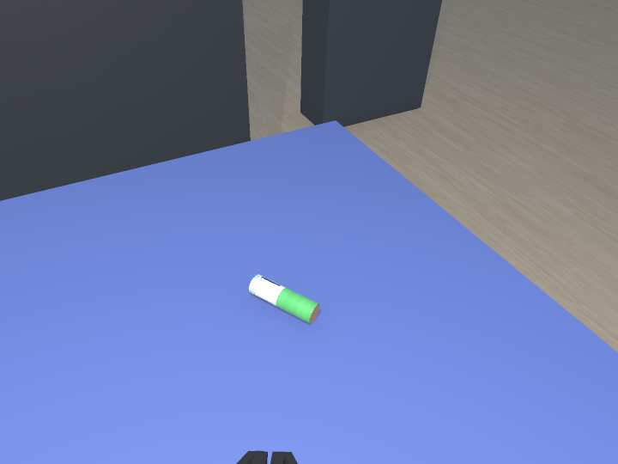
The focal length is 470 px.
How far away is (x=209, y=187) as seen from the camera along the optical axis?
0.427 metres

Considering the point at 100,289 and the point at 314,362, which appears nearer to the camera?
the point at 314,362

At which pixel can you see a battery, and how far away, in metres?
[284,298], 0.312 metres

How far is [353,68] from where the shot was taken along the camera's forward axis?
165.8 cm

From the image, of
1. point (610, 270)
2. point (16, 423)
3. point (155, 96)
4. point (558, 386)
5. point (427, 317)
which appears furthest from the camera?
point (610, 270)

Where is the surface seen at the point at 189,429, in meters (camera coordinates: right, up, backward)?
(-0.066, -0.108, -0.256)

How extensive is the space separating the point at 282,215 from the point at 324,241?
0.048m

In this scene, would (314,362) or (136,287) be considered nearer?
(314,362)

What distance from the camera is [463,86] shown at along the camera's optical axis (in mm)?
2131

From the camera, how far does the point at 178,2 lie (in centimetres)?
65.1

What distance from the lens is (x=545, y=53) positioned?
2487mm

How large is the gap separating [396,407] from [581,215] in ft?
4.614

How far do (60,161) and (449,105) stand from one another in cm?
166.0

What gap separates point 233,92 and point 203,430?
624 mm

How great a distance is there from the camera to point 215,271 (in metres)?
0.348

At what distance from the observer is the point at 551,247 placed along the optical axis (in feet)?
4.292

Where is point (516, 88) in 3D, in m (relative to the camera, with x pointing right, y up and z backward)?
(0.947, 0.653, -2.127)

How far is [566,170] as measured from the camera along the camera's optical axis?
161.6 cm
